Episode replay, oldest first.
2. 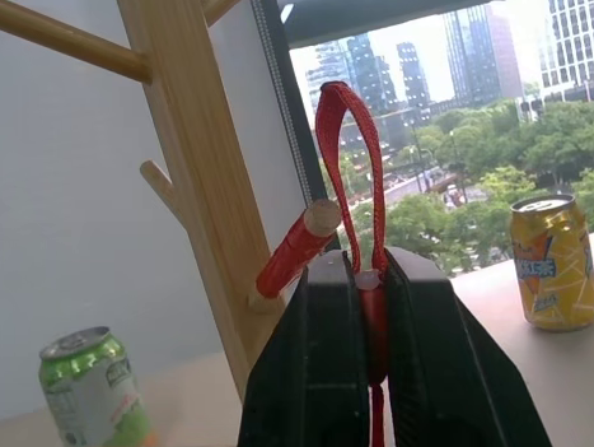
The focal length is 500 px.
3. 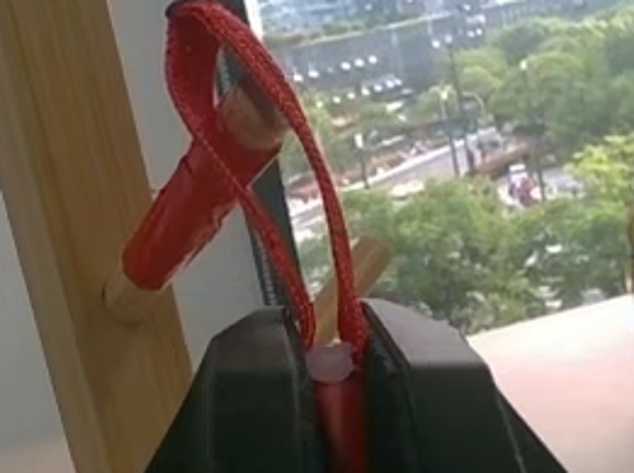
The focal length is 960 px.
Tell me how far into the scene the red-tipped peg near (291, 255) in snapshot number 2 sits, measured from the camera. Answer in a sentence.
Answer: The red-tipped peg near (291, 255) in snapshot number 2 sits about 139 mm away.
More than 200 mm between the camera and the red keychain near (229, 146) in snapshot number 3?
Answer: no
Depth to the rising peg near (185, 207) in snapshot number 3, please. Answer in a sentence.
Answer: The rising peg near (185, 207) in snapshot number 3 sits about 136 mm away.
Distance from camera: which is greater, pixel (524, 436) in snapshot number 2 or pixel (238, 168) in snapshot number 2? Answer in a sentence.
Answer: Pixel (238, 168) in snapshot number 2 is farther.
